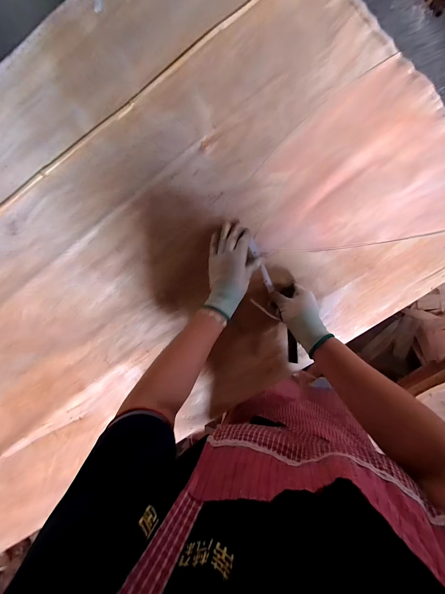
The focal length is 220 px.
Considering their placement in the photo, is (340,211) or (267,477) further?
(340,211)

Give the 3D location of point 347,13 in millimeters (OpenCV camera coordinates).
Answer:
(254, -574, 455)

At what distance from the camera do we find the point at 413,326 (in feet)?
4.00

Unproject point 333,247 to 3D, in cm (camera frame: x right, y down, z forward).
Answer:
(22.9, -10.3, 46.6)

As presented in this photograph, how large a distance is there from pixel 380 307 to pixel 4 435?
954 mm

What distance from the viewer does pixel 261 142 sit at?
46.8cm

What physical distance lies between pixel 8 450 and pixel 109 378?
0.35 m

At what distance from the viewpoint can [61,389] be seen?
544mm

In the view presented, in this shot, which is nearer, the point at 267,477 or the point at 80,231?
the point at 267,477

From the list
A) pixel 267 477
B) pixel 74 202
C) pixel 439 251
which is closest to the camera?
pixel 267 477

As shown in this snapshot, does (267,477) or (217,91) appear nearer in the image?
(267,477)

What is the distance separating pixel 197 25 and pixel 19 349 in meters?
0.86

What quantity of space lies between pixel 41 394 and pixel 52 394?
0.03 m

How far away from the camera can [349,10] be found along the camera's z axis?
0.45 m

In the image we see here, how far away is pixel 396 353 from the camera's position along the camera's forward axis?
4.079 feet

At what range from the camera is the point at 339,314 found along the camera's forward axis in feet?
1.55

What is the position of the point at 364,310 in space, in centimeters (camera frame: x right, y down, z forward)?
(29.9, 2.9, 47.2)

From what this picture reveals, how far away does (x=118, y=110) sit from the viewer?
0.49 metres

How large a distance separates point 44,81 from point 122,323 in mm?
624

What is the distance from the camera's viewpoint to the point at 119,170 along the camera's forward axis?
48.3cm

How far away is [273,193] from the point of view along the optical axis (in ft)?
1.54

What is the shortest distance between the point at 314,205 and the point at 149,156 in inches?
14.38

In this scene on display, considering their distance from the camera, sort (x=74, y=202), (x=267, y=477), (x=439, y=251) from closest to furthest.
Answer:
(x=267, y=477)
(x=439, y=251)
(x=74, y=202)
